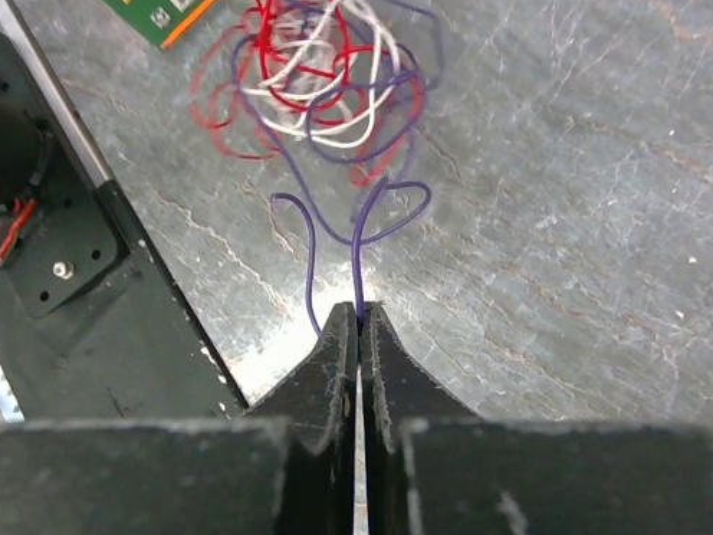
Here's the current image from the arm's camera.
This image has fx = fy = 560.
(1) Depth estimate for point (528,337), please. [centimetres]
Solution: 26.8
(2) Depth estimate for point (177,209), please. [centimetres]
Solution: 32.7
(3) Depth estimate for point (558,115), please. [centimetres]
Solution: 28.0
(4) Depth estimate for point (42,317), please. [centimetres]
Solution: 32.8
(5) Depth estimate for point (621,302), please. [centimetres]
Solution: 26.0
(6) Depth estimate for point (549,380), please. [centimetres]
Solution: 26.3
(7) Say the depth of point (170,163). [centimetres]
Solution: 33.3
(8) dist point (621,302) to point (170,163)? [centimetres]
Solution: 25.8
